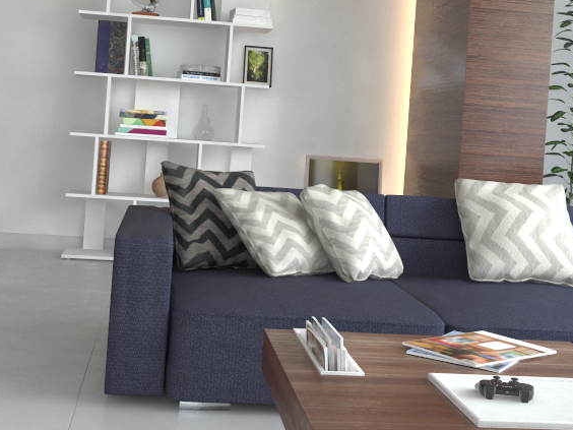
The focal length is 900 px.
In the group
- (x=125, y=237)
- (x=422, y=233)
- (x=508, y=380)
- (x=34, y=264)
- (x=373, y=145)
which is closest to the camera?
(x=508, y=380)

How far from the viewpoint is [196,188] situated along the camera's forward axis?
331 centimetres

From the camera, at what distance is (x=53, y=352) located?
322 cm

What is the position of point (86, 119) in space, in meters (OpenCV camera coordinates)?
(-1.24, -0.59, 5.51)

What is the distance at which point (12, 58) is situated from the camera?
5.41m

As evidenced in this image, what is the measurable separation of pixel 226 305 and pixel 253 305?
8 centimetres

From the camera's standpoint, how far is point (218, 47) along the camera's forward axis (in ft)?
18.3

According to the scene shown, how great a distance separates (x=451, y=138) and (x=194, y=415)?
2.61 meters

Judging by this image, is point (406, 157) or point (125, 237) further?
point (406, 157)

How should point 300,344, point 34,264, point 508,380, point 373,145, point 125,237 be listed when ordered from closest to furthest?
point 508,380 → point 300,344 → point 125,237 → point 34,264 → point 373,145

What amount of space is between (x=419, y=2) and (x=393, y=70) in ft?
1.55

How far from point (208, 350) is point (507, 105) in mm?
2614

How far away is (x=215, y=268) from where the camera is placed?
337cm

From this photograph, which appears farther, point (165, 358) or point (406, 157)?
point (406, 157)

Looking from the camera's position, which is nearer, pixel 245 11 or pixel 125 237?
pixel 125 237

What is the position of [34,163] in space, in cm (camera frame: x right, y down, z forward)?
(-155, -32, 549)

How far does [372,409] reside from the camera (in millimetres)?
1682

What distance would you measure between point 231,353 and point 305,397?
3.15ft

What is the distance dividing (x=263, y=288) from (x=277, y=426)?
48 centimetres

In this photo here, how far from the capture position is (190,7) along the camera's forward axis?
530cm

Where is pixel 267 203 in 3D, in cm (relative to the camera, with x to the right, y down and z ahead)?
(-7, -4, 330)

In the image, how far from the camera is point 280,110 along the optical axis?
18.6ft

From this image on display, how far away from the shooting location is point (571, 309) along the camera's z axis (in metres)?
3.02
